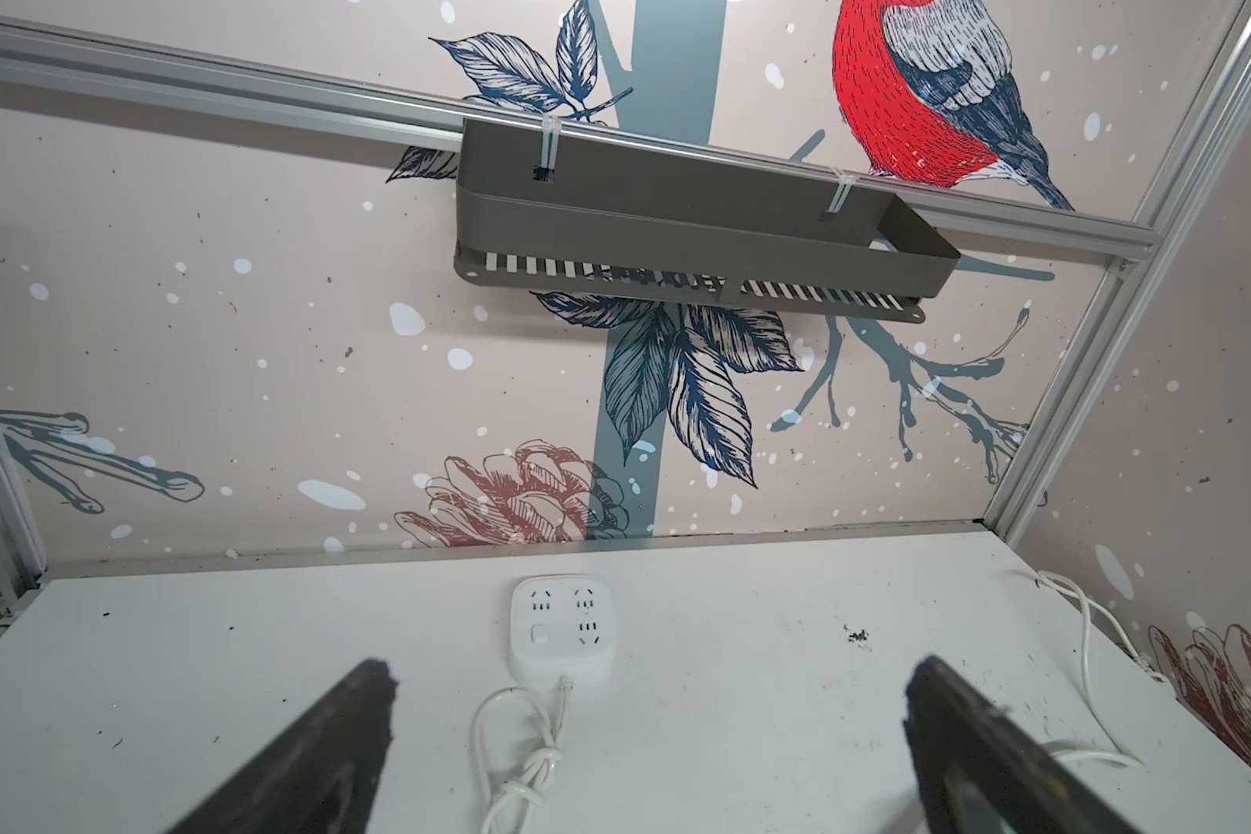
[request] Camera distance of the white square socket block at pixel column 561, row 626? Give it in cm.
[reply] 48.7 centimeters
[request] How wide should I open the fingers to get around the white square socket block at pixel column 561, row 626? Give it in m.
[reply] 0.098 meters
